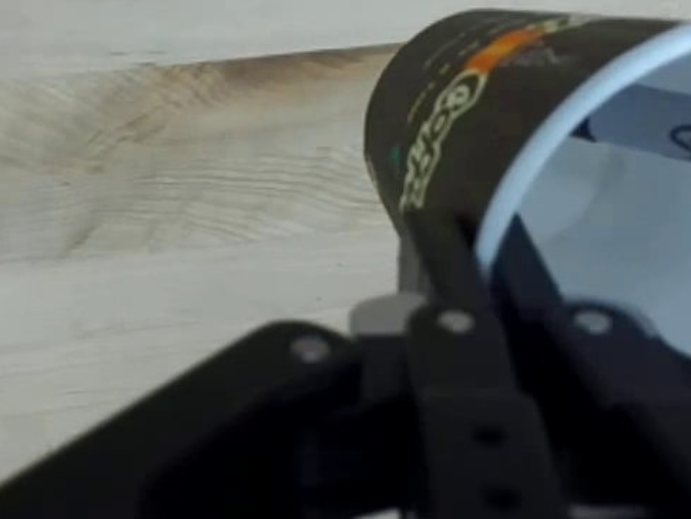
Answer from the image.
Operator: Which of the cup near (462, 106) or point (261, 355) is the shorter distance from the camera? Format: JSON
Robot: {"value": "point (261, 355)"}
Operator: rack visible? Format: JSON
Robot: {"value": false}
